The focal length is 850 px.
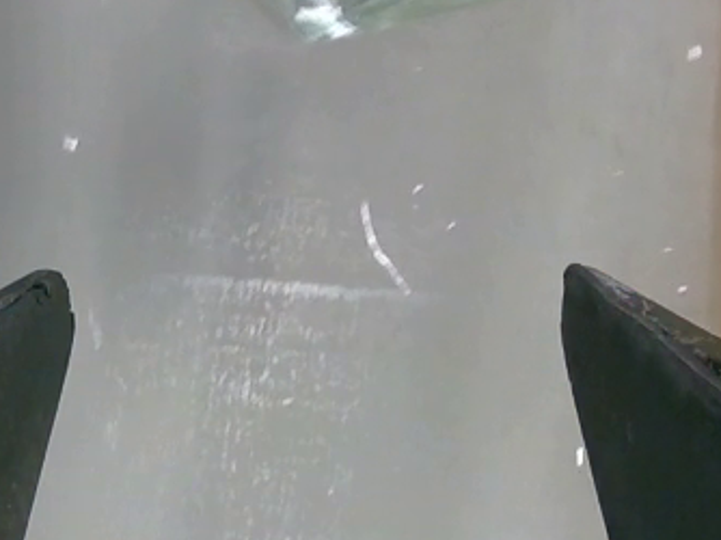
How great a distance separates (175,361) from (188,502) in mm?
50

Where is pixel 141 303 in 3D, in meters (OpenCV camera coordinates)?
(-0.073, 0.011, 0.280)

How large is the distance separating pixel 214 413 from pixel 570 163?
178mm

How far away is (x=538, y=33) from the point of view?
0.340 m

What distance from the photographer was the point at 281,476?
0.313 metres

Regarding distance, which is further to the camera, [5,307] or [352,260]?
[352,260]

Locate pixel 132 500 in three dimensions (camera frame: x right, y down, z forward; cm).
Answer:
(-7.7, 7.7, 28.8)

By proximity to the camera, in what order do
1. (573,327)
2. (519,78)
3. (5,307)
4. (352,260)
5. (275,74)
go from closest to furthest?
(5,307) < (573,327) < (275,74) < (352,260) < (519,78)

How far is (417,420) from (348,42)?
147mm

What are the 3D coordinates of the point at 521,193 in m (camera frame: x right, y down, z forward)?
(0.065, -0.032, 0.347)

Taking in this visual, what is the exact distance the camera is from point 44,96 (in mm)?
256

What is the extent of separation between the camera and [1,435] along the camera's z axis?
118 millimetres

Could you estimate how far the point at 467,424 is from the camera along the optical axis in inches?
13.76

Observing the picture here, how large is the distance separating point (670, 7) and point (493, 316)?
16.0cm

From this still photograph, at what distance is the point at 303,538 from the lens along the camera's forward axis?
321mm

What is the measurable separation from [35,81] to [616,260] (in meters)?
0.251

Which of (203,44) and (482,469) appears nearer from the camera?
(203,44)

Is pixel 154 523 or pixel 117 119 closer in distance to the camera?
pixel 117 119

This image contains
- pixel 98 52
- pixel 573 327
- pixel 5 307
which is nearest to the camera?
pixel 5 307

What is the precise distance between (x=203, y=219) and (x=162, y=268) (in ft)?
0.071

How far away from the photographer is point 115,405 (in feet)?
0.923

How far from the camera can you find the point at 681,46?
0.377 meters

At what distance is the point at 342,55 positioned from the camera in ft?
0.988
